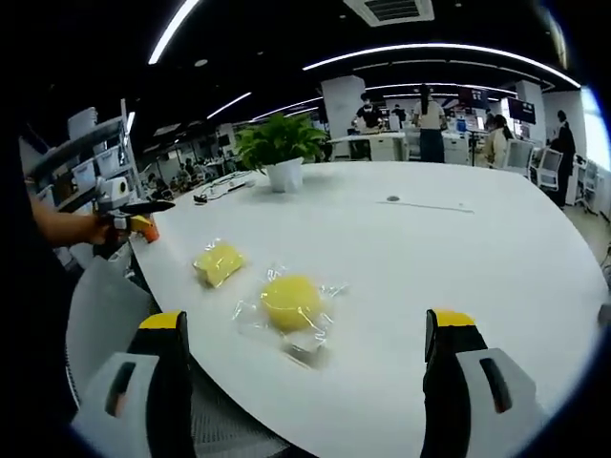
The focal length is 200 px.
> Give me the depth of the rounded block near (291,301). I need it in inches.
Its depth is about 9.6in.
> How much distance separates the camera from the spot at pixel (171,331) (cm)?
Estimated at 7.1cm.
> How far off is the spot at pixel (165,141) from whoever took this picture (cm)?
It's about 473.5cm away.
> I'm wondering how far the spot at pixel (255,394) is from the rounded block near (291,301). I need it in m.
Around 0.130m, point to point.
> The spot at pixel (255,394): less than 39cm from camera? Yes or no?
Yes
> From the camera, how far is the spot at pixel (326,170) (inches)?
Close to 41.5in.
